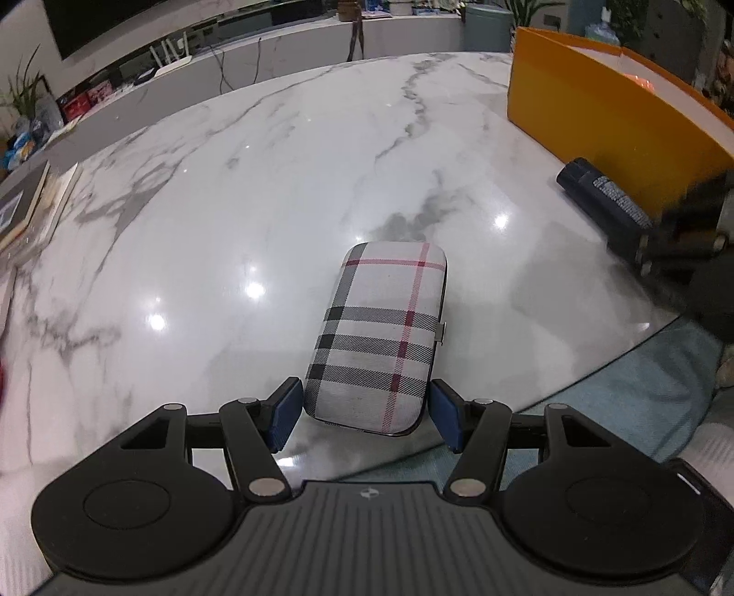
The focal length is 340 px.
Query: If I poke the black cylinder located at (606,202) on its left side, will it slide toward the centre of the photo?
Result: No
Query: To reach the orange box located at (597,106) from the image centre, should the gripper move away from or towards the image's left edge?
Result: Away from
